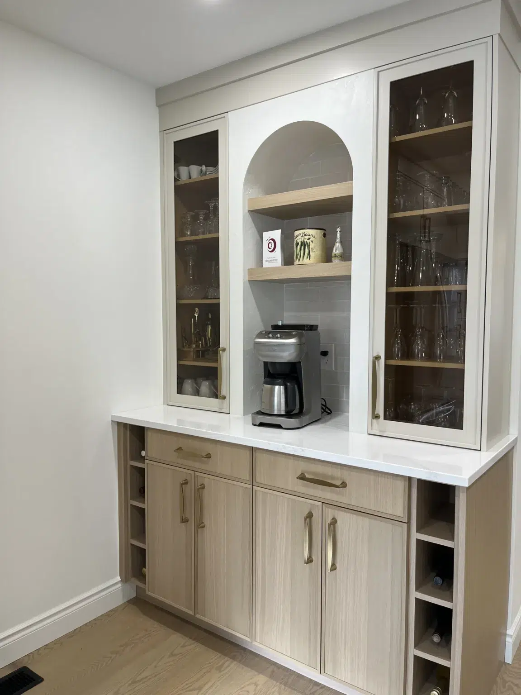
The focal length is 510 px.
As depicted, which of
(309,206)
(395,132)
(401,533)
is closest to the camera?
(401,533)

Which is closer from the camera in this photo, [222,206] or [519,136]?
[519,136]

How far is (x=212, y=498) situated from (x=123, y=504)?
2.06 feet

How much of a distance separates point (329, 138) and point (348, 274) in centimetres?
76

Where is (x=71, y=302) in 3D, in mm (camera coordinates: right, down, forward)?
(-855, -203, 2324)

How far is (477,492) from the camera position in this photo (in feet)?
5.56

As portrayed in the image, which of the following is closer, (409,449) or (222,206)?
(409,449)

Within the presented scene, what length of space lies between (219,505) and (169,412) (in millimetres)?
626

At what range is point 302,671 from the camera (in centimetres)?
197

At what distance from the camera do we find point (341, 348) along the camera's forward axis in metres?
2.60

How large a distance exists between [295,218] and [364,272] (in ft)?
2.60

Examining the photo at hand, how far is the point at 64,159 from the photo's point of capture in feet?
7.50

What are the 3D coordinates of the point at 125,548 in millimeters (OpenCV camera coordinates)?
(-678, 1004, 2576)

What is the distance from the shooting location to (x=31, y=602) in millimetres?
2197

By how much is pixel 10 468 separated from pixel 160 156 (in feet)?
5.63

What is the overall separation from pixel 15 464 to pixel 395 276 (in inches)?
68.2

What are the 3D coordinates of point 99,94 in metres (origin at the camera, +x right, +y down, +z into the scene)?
(-0.76, -1.19, 2.43)

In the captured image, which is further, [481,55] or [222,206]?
[222,206]

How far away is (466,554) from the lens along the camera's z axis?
162cm

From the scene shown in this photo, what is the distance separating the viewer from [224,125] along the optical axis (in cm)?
250

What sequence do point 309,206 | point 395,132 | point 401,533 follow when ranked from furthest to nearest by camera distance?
point 309,206 → point 395,132 → point 401,533

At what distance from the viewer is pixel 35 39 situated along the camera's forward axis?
2.15m

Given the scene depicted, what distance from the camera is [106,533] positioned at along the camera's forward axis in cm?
252
